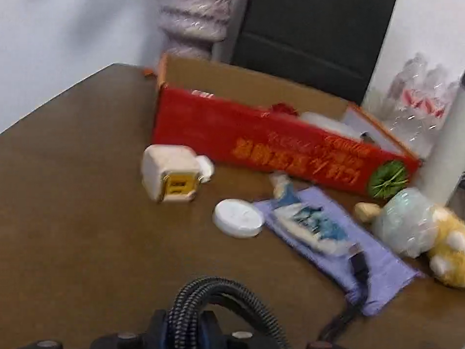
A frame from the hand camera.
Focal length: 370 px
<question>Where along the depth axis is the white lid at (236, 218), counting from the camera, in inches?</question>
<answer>11 inches from the camera.</answer>
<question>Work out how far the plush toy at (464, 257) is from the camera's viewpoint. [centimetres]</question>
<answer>Roughly 27 centimetres from the viewpoint.</answer>
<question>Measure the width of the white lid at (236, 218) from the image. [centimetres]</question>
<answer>Something like 4 centimetres.</answer>
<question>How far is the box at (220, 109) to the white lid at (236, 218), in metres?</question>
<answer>0.12 metres</answer>
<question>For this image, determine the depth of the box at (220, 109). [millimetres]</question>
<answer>Roughly 347 millimetres from the viewpoint.</answer>
